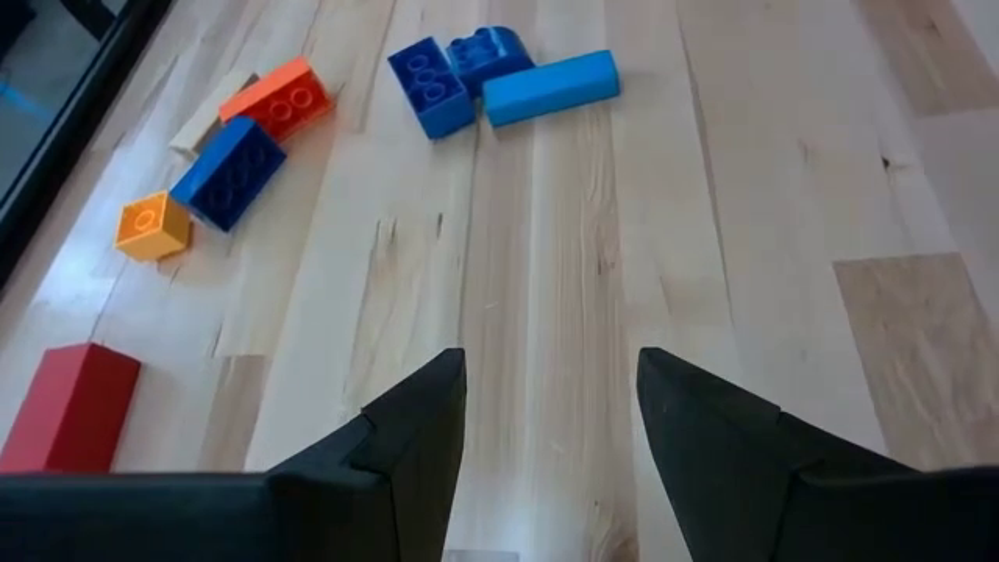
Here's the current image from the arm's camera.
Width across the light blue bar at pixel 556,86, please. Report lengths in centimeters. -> 2.6 centimeters
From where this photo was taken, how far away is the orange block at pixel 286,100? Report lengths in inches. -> 12.8 inches
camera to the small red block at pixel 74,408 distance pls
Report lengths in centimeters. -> 23.7 centimeters
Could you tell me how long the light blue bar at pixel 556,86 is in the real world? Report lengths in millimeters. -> 75 millimeters
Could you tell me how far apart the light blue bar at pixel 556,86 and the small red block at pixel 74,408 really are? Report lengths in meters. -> 0.291 meters
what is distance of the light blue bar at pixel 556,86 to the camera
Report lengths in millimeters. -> 281 millimeters
